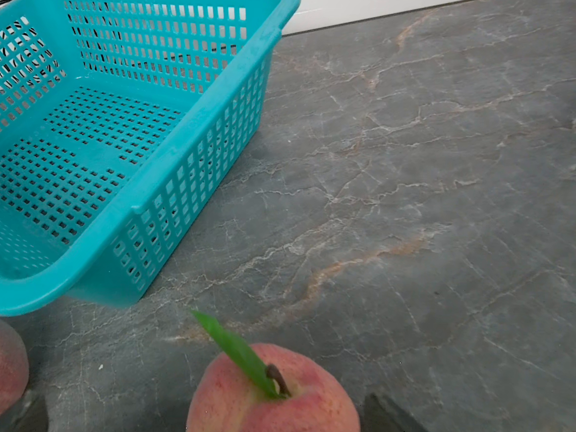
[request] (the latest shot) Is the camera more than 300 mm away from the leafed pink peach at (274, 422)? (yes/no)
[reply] No.
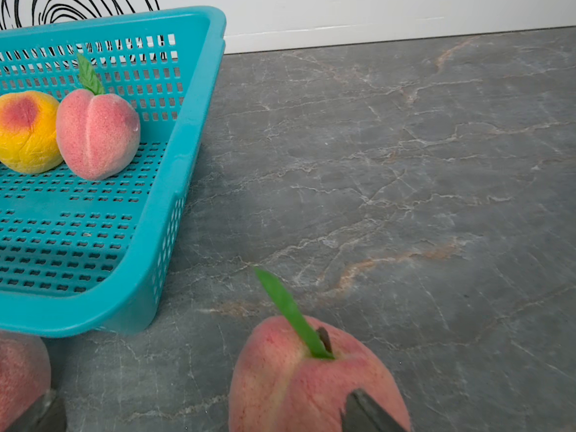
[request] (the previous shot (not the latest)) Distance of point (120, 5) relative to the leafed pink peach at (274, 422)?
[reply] I get 353 mm.
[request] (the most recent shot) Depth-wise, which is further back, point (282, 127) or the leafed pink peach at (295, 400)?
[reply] That's point (282, 127).
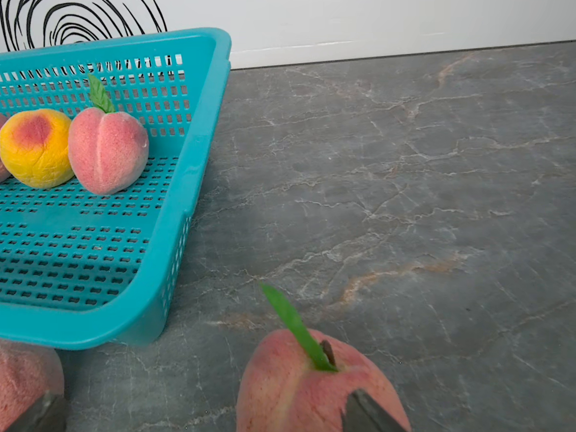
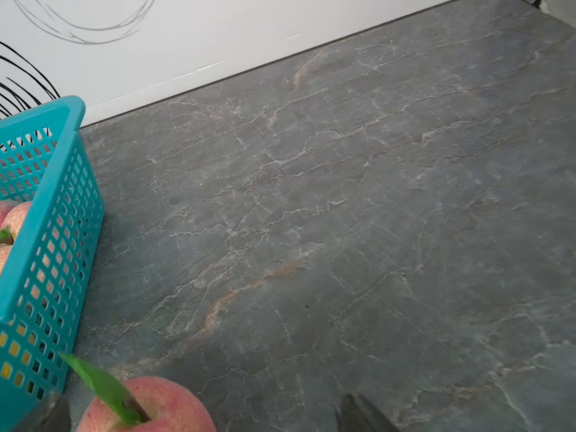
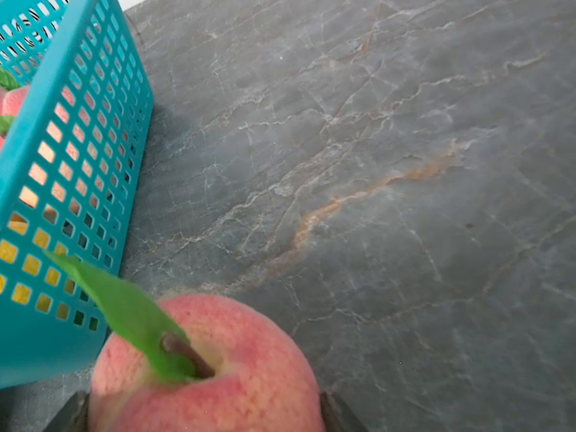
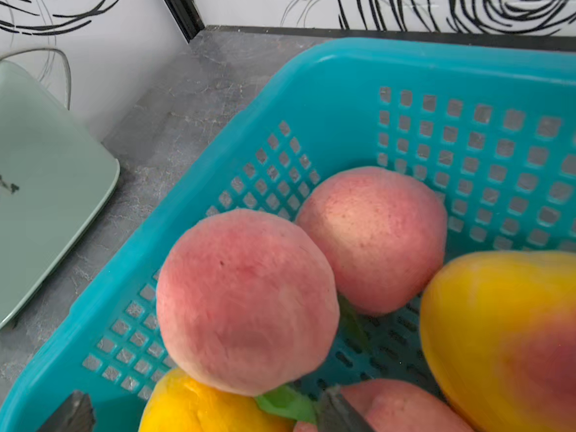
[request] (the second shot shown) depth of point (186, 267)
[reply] Its depth is about 238 mm.
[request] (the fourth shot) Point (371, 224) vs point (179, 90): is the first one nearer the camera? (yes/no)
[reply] Yes.
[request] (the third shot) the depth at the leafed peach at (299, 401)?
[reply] Roughly 144 mm.
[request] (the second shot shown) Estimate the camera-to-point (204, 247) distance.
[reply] Somewhere near 249 mm.
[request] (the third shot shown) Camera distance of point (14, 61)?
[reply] Looks like 276 mm.
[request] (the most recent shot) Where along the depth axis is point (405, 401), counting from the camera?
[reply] 145 mm, roughly.
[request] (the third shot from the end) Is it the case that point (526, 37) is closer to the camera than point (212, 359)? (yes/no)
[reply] No.
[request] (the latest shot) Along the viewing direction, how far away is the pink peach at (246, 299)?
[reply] About 124 mm from the camera.
